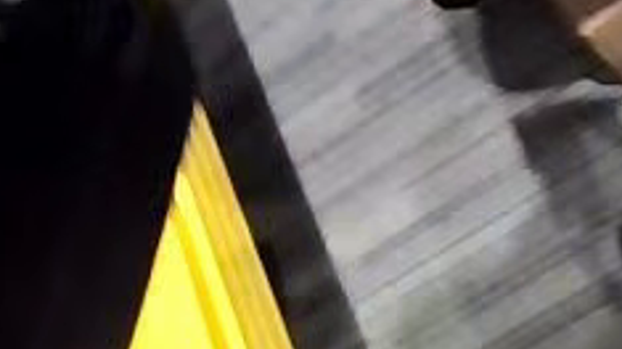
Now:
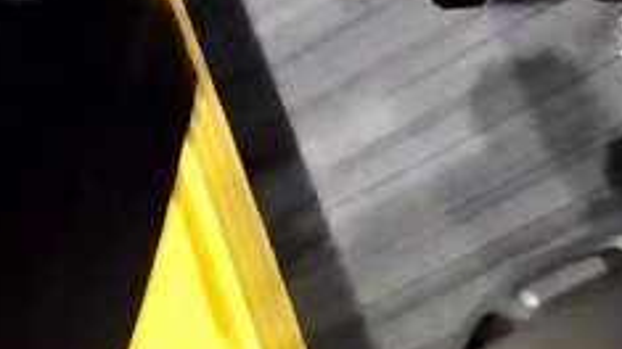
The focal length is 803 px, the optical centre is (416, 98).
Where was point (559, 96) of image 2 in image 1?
[572, 179]
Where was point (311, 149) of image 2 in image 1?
[334, 243]
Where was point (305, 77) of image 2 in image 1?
[327, 175]
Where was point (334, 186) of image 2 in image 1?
[359, 279]
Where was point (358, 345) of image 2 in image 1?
out of view
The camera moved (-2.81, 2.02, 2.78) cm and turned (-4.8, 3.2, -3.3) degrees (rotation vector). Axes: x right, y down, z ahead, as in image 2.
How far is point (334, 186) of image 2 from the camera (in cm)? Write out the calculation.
Match in image 1: (359, 279)
Lens distortion: small
With the camera's turn undone = (359, 279) rotated by (4.8, -3.2, 3.3) degrees = (307, 206)
Parallax in x = 307 − 334 = -27 px
Pixels from centre = 307 − 416 = -109 px
Depth = (focal length × move right − pixels from centre × move ahead) / parallax = (803 × (-2.81) − (-109) × 2.78) / (-27) = (-2256.43 − (-303.02)) / (-27) = -1953.41 / (-27) = 72.3 cm
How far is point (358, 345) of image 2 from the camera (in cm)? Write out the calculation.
Match in image 1: out of view, so can't triangulate
Estimated depth ≈ 70.1 cm
